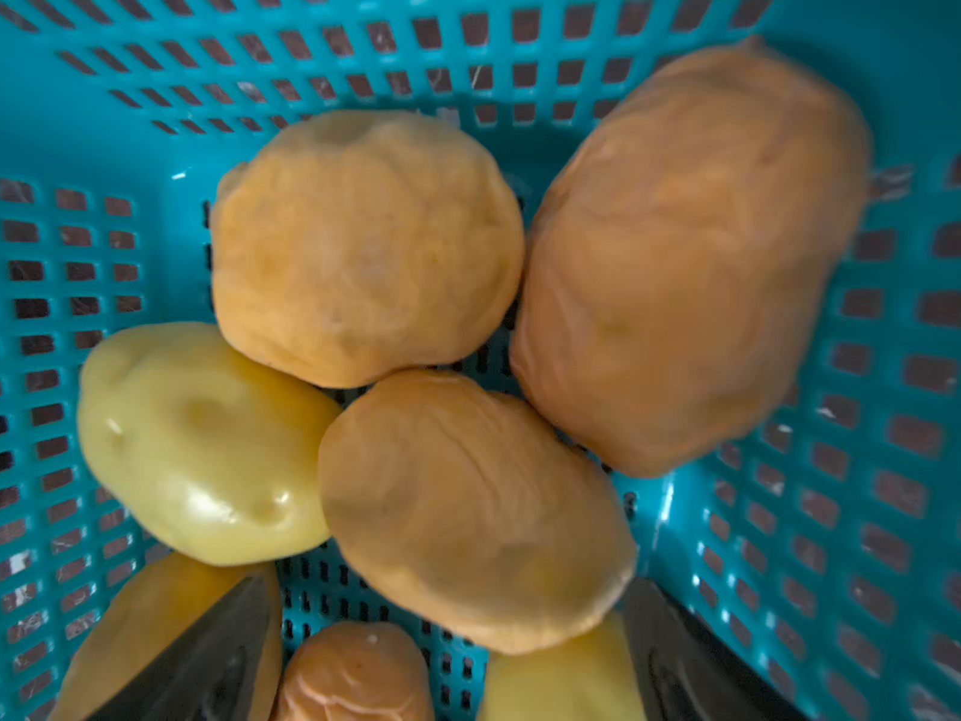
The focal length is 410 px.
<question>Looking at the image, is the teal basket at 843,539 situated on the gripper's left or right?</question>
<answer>right</answer>
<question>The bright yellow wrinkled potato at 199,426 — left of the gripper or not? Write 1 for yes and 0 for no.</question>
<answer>1</answer>
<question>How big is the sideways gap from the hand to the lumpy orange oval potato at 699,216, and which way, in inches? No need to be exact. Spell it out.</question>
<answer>two inches right</answer>
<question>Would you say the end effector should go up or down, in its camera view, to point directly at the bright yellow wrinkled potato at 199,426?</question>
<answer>up</answer>
